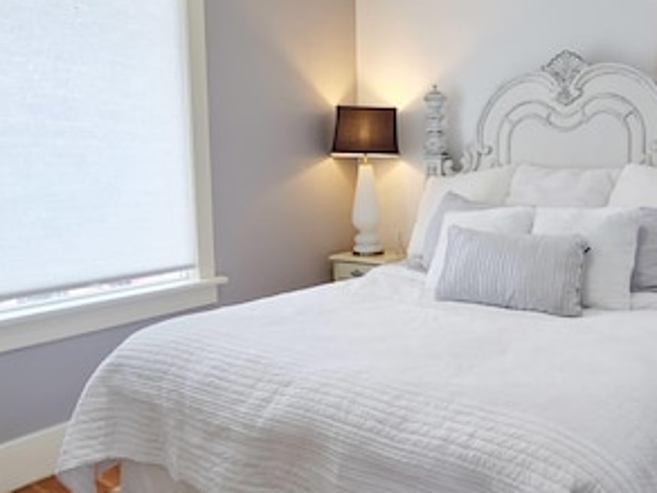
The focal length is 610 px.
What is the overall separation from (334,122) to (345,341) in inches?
87.3

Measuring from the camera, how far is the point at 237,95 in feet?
10.1

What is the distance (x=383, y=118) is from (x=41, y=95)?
1762 millimetres

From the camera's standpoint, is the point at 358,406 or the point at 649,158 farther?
the point at 649,158

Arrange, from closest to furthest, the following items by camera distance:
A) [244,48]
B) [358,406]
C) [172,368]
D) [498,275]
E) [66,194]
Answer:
1. [358,406]
2. [172,368]
3. [498,275]
4. [66,194]
5. [244,48]

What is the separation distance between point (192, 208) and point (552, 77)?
1872mm

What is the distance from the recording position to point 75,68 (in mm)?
2490

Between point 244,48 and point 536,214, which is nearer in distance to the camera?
point 536,214

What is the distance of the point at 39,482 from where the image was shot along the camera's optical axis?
2463mm

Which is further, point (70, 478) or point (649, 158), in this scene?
point (649, 158)

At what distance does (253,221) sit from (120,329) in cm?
86

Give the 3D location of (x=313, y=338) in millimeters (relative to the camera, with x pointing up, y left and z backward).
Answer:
(-252, 30, -1704)

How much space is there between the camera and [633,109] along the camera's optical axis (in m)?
2.65

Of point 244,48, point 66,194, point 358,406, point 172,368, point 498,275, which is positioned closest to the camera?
point 358,406

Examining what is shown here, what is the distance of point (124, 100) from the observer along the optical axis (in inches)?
104

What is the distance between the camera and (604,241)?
2079mm

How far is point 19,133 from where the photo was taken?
236 centimetres

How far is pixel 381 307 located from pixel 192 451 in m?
0.78

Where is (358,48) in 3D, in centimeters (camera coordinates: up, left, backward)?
(125, -21, -377)

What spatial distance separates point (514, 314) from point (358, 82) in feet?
7.48

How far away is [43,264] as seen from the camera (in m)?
2.47

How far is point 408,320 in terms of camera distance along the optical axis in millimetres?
1904

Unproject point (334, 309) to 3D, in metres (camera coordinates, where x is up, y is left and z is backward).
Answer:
(-0.21, -0.03, -2.05)
